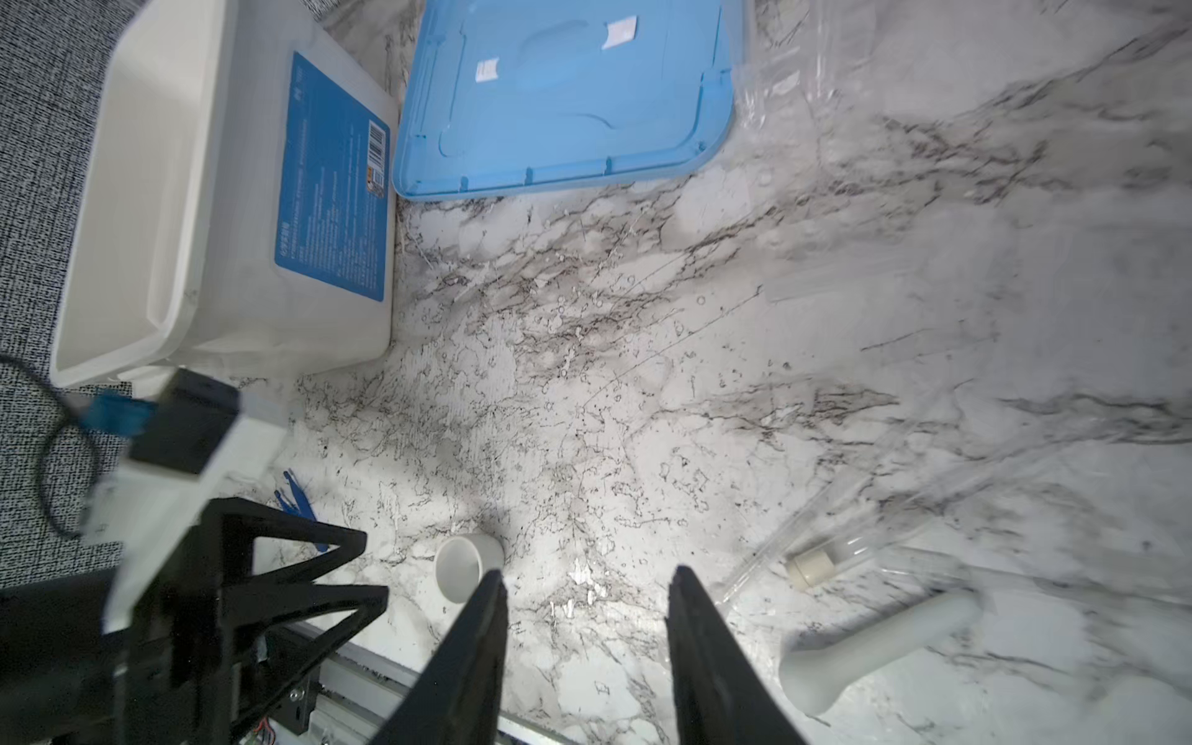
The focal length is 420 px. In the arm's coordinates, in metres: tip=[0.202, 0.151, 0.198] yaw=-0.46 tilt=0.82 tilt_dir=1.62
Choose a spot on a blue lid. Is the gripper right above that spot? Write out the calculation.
Blue lid: pixel (560, 94)
Where the gripper would land: (715, 510)
Offset right in the image ≈ -0.099 m
Offset up in the image ≈ 0.313 m
Image right, in the arm's axes = (cos(yaw), sin(yaw)) = (cos(-0.46), sin(-0.46)) = (0.896, -0.444)
Image up, in the arm's axes = (-sin(yaw), cos(yaw)) = (0.444, 0.896)
Move = offset right × image right + offset up × image up = -0.099 × (0.896, -0.444) + 0.313 × (0.444, 0.896) = (0.050, 0.324) m
New position = tip + move = (0.202, 0.151) + (0.050, 0.324) = (0.252, 0.475) m
Length of the move = √(0.050² + 0.324²) = 0.328 m
Lined up (within 0.02 m)? 0.328 ≥ 0.02, so no
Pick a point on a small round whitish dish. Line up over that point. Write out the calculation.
Small round whitish dish: pixel (469, 554)
Where the gripper would land: (715, 510)
Offset right in the image ≈ -0.189 m
Offset up in the image ≈ -0.037 m
Image right, in the arm's axes = (cos(yaw), sin(yaw)) = (cos(-0.46), sin(-0.46)) = (0.896, -0.444)
Image up, in the arm's axes = (-sin(yaw), cos(yaw)) = (0.444, 0.896)
Move = offset right × image right + offset up × image up = -0.189 × (0.896, -0.444) + (-0.037) × (0.444, 0.896) = (-0.186, 0.051) m
New position = tip + move = (0.202, 0.151) + (-0.186, 0.051) = (0.016, 0.202) m
Length of the move = √((-0.186)² + 0.051²) = 0.193 m
Lined up already (within 0.02 m)? 0.193 ≥ 0.02, so no
